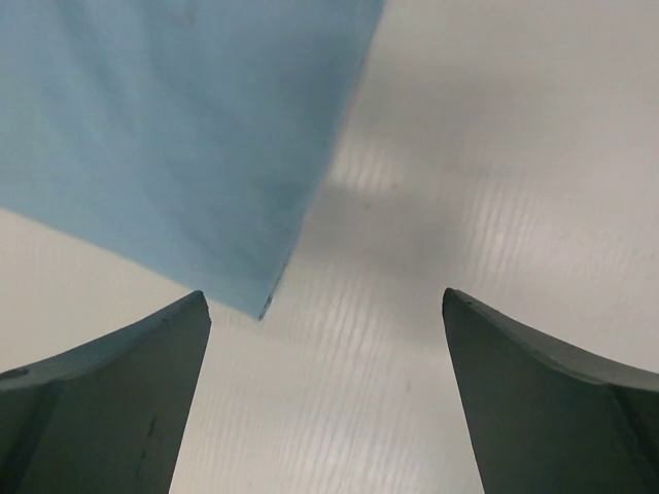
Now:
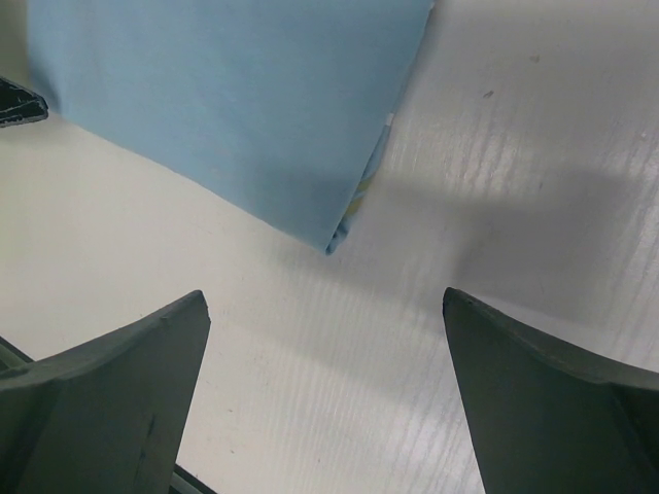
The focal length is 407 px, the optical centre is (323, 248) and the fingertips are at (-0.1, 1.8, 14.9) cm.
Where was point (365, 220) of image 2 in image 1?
[284, 290]
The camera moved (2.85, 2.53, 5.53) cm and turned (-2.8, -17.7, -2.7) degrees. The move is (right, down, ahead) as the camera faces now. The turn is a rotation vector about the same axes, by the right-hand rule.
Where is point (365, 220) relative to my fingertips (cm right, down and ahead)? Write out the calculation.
In image 1: (284, 290)
Lens distortion: small
With the camera's turn undone = (284, 290) rotated by (2.8, 17.7, 2.7) degrees = (410, 272)
Shift in y = 272 - 220 = 52 px
Pixels from centre = 272 - 248 = 24 px
Depth = (focal length × move down - pixels from centre × move ahead) / shift = (407 × 2.53 - 24 × 5.53) / 52 = (1029.71 - 132.72) / 52 = 896.99 / 52 = 17.2 cm
Right of the camera = (x - centre x) × depth / focal length = (365 - 323) × 17.2 / 407 = 1.8 cm
Down from the camera = (y - centre y) × depth / focal length = (220 - 248) × 17.2 / 407 = -1.2 cm
Offset = (right, down, depth) - fingertips = (1.8, -1.2, 17.2) - (-0.1, 1.8, 14.9) = (1.9, -3.0, 2.3) cm
Is that point where the fingertips would close? no
